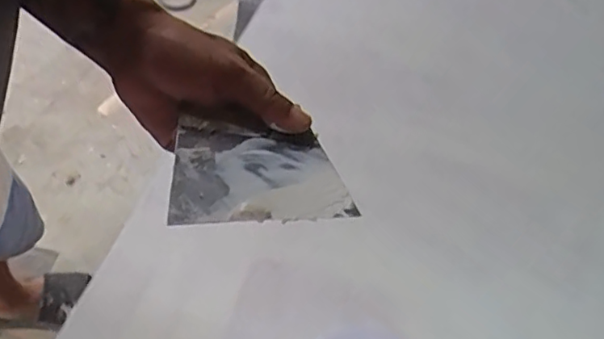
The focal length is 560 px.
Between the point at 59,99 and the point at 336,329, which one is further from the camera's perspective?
the point at 59,99

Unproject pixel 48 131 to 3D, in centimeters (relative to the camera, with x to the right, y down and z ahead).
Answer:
(-64.3, -9.7, 142.2)

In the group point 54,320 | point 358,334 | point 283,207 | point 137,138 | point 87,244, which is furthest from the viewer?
point 137,138

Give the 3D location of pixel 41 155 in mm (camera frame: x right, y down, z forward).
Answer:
(-639, -35, 1378)

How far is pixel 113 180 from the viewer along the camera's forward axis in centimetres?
139.0

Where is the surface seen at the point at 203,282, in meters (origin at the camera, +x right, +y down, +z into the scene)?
(-0.104, 0.120, 0.598)

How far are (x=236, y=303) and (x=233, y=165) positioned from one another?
29.4cm

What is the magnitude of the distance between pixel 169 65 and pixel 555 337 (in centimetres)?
53.1

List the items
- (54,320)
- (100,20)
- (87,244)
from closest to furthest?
(100,20)
(54,320)
(87,244)

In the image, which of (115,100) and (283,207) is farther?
(115,100)

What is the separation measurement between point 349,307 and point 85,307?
0.273 metres

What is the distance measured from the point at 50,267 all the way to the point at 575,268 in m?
1.038

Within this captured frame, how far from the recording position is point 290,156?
35.6cm

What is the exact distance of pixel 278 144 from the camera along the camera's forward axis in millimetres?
360

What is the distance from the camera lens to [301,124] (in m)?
0.367

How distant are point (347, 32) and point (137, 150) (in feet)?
2.421

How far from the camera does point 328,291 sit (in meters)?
0.606

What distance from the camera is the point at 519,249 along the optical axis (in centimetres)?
69.6

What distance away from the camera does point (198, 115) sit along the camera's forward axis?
1.181 feet

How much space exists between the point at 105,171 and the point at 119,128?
0.130 metres

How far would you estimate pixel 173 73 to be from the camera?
0.359 m

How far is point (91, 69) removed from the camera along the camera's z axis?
151.9 centimetres

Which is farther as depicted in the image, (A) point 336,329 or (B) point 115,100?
(B) point 115,100
